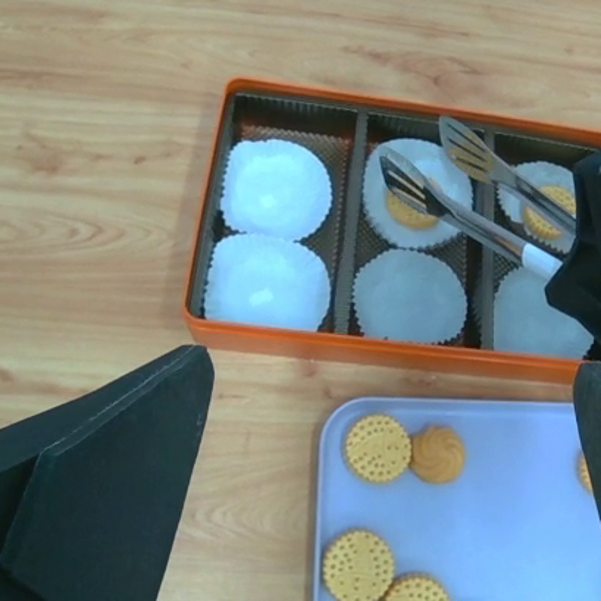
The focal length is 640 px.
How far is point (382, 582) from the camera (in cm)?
41.5
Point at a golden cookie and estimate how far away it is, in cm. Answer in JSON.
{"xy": [357, 562], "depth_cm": 41.7}
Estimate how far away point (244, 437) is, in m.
0.447
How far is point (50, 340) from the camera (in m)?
0.449
